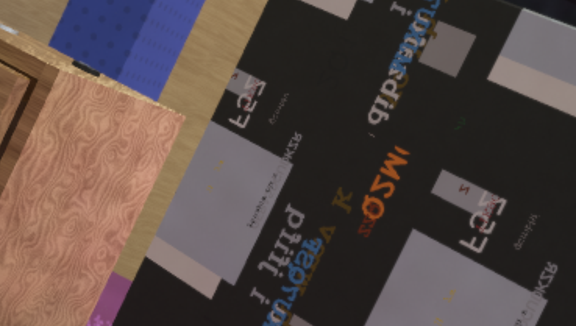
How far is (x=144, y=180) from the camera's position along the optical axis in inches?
34.73

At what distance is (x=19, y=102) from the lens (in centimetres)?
75.3

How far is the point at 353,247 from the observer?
39.1 centimetres

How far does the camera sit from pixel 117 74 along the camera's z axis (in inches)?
110.81

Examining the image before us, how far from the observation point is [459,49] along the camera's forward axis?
1.266 feet

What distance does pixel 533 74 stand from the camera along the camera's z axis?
1.210ft

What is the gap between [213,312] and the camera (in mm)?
417

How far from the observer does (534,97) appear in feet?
1.203
